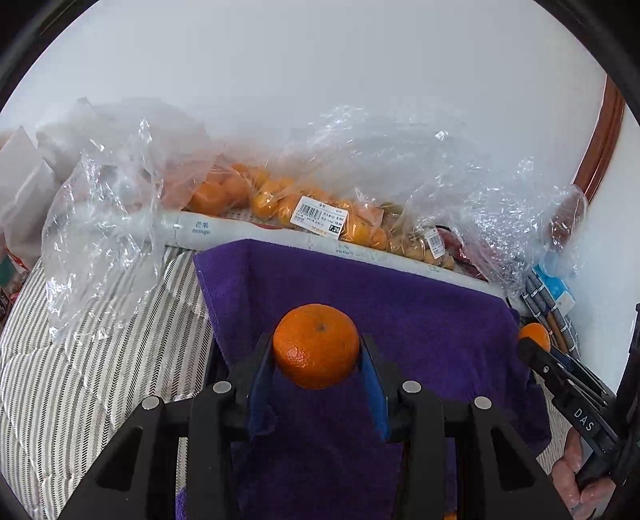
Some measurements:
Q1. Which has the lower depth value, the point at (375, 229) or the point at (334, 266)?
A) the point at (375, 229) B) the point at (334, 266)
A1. B) the point at (334, 266)

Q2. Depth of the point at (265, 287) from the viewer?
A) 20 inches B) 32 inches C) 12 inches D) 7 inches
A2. D) 7 inches

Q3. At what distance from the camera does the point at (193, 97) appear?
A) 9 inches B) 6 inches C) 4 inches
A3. A) 9 inches

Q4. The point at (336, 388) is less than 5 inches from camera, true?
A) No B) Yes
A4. A) No

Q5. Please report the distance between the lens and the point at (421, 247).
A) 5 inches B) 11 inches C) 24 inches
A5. B) 11 inches

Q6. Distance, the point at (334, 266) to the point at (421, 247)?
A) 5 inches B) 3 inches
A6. A) 5 inches

